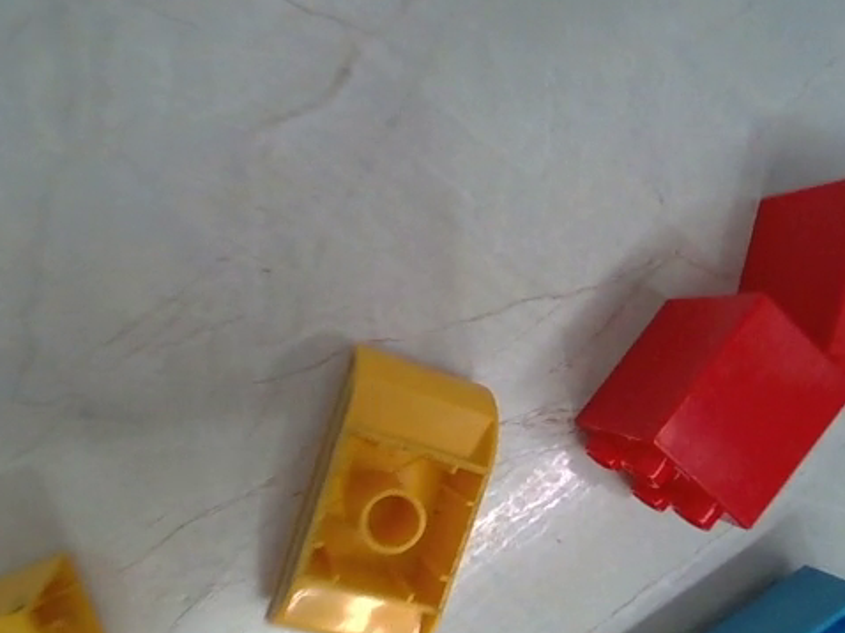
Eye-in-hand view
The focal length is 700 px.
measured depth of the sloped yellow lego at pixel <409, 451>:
0.141 meters
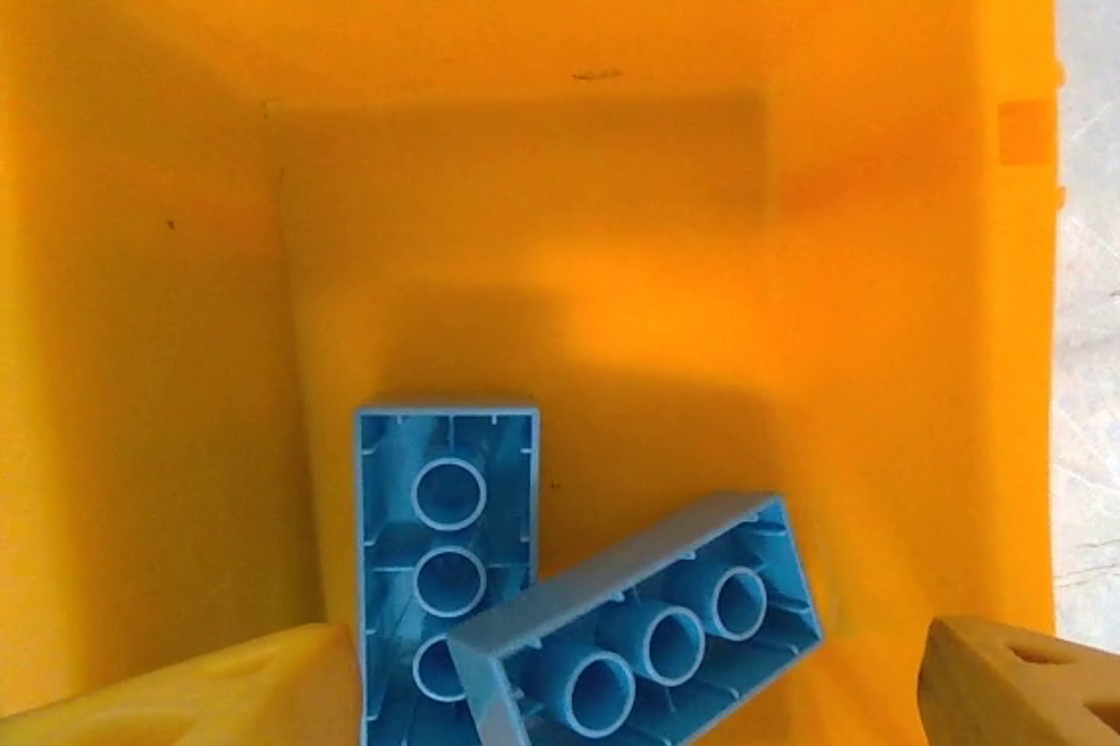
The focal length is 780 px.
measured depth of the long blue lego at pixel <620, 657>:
0.118 meters
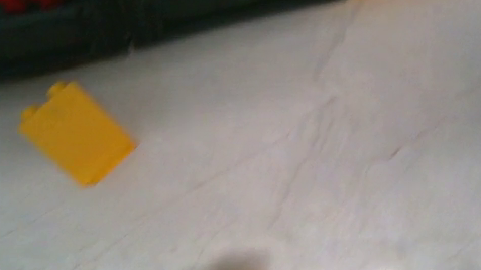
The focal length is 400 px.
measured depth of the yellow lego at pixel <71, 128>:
0.179 meters
